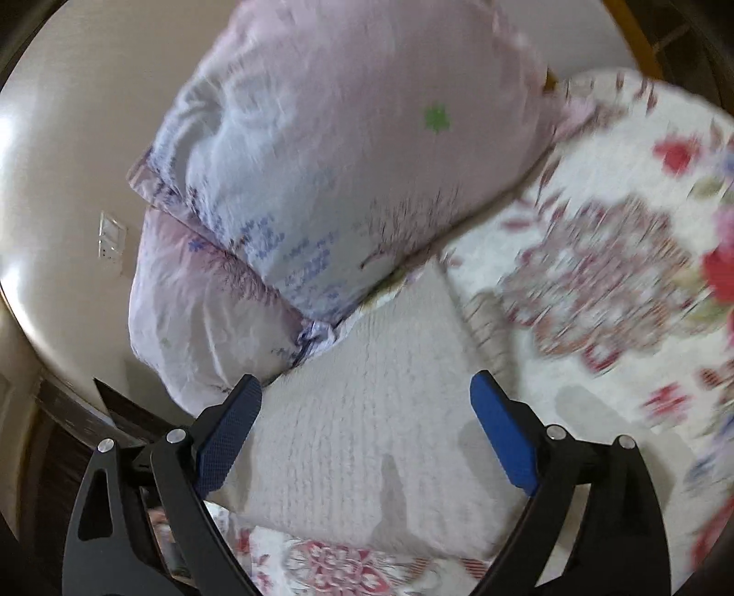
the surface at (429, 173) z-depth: 0.235 m
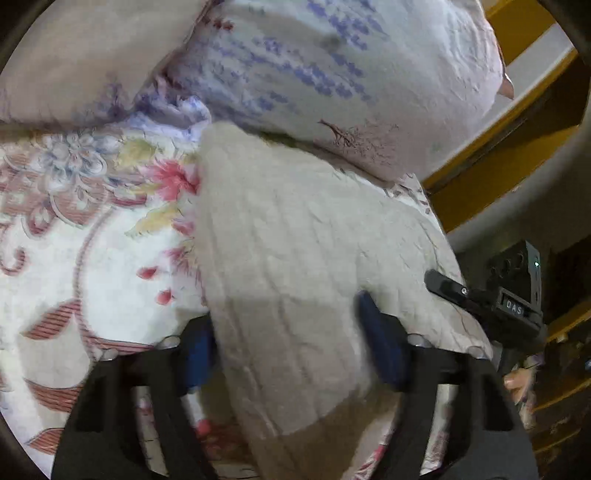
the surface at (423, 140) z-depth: 0.247 m
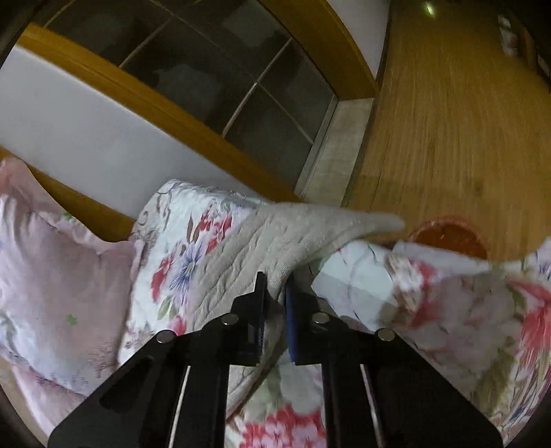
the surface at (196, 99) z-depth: 0.579 m
